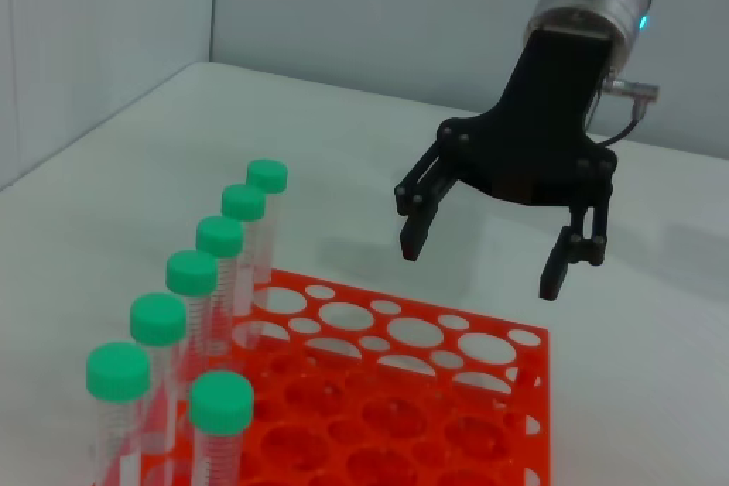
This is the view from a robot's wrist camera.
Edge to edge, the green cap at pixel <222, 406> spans 20 mm.
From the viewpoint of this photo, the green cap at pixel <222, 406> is 268 mm away.
